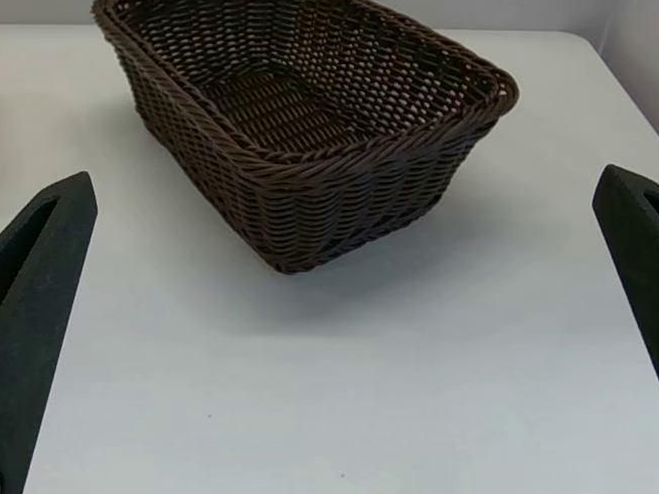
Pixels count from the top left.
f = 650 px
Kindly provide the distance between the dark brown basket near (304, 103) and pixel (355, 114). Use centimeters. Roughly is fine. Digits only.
5
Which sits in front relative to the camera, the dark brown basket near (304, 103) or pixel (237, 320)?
pixel (237, 320)
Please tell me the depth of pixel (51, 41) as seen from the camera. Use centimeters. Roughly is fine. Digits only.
63
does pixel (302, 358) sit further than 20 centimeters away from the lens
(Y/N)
Y
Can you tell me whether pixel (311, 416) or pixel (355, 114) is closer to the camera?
pixel (311, 416)
